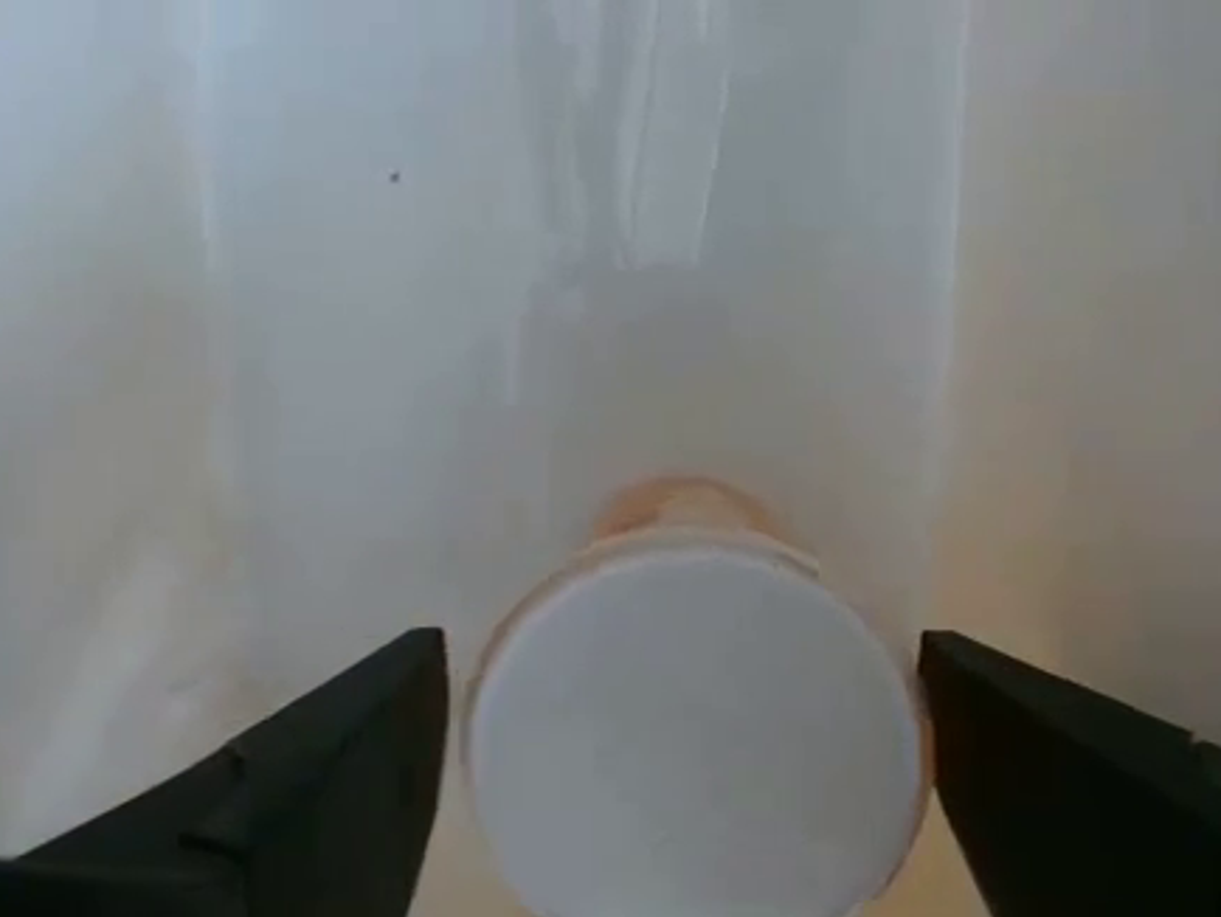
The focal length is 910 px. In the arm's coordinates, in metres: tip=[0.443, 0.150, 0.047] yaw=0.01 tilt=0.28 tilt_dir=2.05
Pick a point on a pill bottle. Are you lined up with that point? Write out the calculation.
Pill bottle: pixel (699, 746)
Going straight down, the gripper lands at: (695, 663)
Gap right in the image ~ 0.002 m
Gap up in the image ~ 0.000 m
Image right, in the arm's axes = (cos(yaw), sin(yaw)) = (cos(0.01), sin(0.01)) = (1.000, 0.010)
Image up, in the arm's axes = (-sin(yaw), cos(yaw)) = (-0.010, 1.000)
Move = gap right * image right + gap up * image up = 0.002 * (1.000, 0.010) + 0.000 * (-0.010, 1.000) = (0.002, 0.000) m
Target = tip + move = (0.443, 0.150) + (0.002, 0.000) = (0.445, 0.150) m
Distance to move = sqrt(0.002**2 + 0.000**2) = 0.002 m
Lined up (within 0.02 m)? 0.002 < 0.02, so yes
